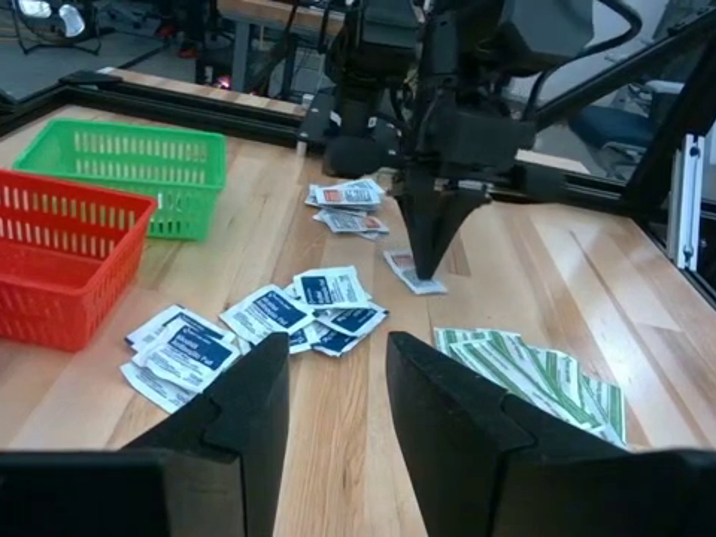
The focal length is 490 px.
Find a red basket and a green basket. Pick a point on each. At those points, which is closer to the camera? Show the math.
Red basket: at (41, 236), depth ≈ 35.5 cm
Green basket: at (149, 161), depth ≈ 45.4 cm
Depths: 35.5 < 45.4
Closer to the camera: red basket
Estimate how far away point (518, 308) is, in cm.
39.5
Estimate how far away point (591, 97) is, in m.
0.53
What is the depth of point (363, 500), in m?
0.24
